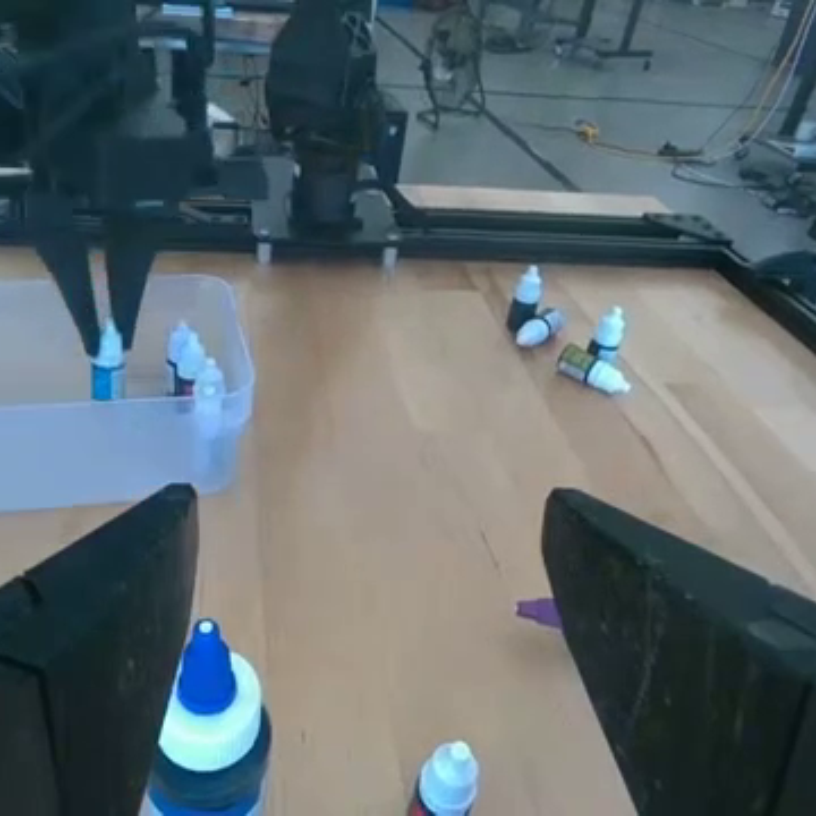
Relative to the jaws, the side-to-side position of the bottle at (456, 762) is 4 centimetres to the right.
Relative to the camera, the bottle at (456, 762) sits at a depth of 23 centimetres.
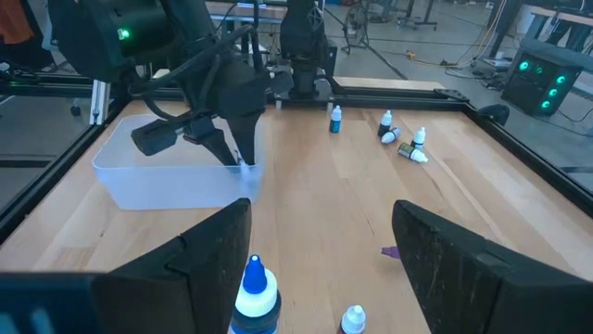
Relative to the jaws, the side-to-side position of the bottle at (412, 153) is 18 centimetres to the right.
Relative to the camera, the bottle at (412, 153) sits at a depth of 48 centimetres.
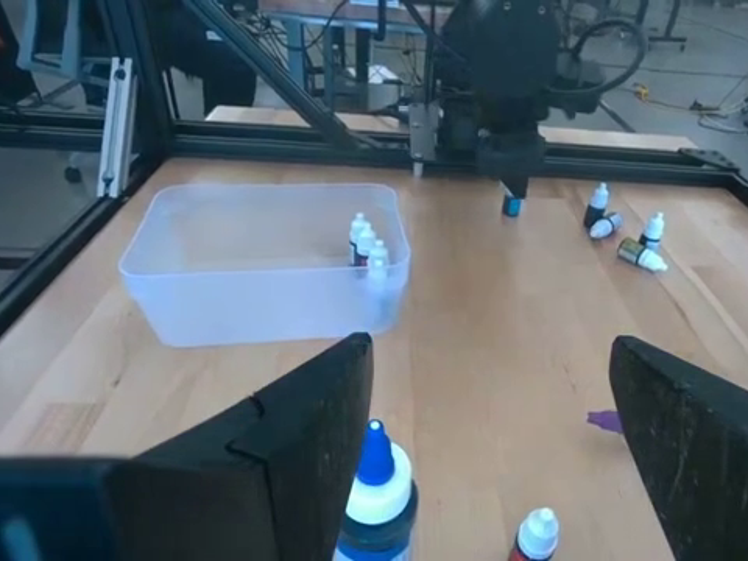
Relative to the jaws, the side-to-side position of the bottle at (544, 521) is 3 centimetres to the right.
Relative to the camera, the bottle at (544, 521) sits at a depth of 23 centimetres.
